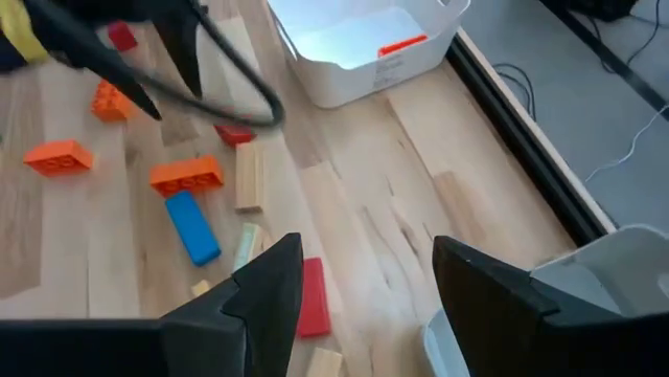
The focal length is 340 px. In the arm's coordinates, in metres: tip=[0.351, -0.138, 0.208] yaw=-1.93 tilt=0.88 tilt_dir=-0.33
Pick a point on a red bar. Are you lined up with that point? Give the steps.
Red bar: pixel (312, 296)
Spot straight below the gripper: (358, 332)
Gap right in the picture: about -0.039 m
Gap up in the picture: about 0.024 m
Picture right, in the arm's axes = (cos(yaw), sin(yaw)) = (cos(-1.93), sin(-1.93)) = (-0.352, -0.936)
Picture up, in the arm's axes = (-sin(yaw), cos(yaw)) = (0.936, -0.352)
Move = gap right * picture right + gap up * picture up = -0.039 * (-0.352, -0.936) + 0.024 * (0.936, -0.352) = (0.036, 0.028) m
New position = tip + move = (0.351, -0.138) + (0.036, 0.028) = (0.387, -0.110) m
Length of the move = sqrt(0.036^2 + 0.028^2) = 0.046 m
Lined up (within 0.02 m)? 0.046 >= 0.02, so no
